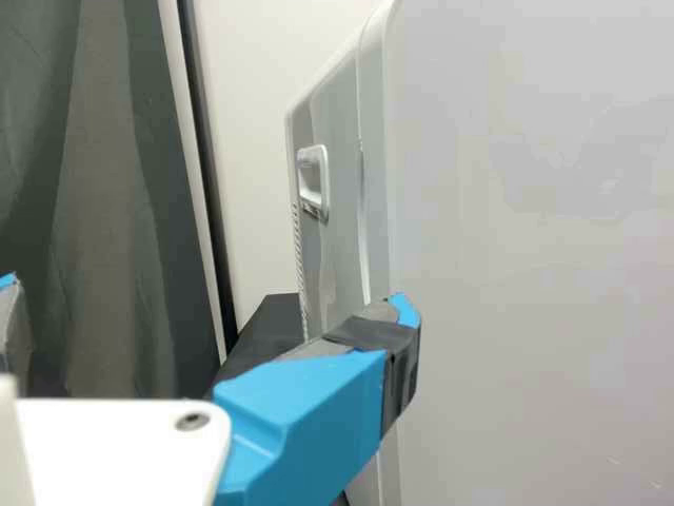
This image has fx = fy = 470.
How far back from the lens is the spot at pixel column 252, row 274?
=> 48.1 inches
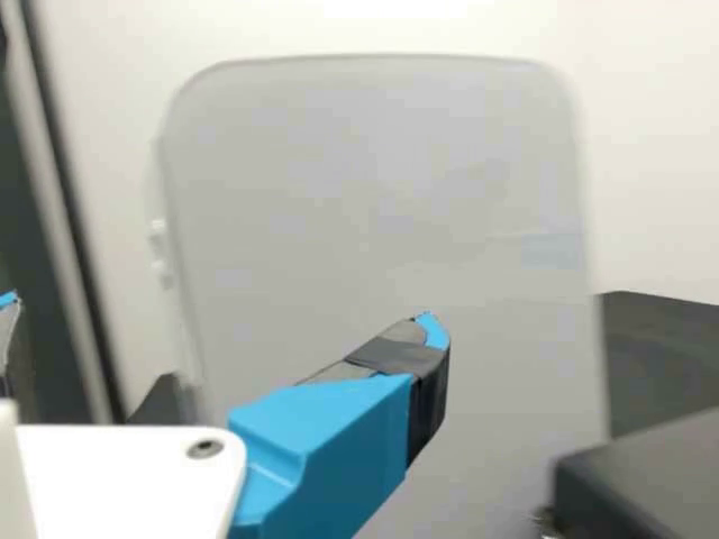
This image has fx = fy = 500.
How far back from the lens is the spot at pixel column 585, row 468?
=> 11.3 inches
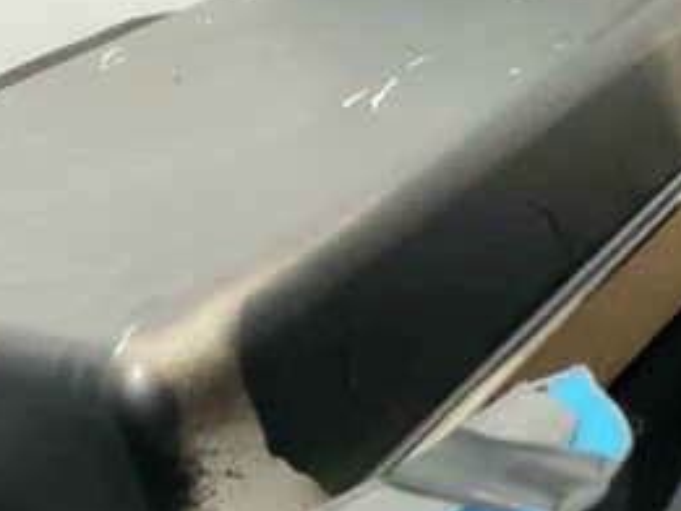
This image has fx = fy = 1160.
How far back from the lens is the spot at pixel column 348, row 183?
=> 9.6 inches
